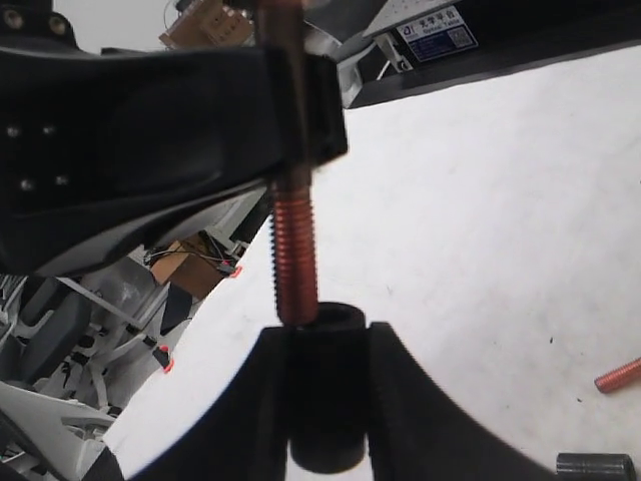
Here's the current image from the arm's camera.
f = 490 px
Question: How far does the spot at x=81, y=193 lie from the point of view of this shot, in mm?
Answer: 109

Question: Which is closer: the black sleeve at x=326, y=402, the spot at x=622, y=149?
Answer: black sleeve at x=326, y=402

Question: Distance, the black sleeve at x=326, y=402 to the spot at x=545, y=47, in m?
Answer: 0.53

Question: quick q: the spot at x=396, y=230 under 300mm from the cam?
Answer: no

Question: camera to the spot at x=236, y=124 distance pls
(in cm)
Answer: 10

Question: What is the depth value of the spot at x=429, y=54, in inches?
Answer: 28

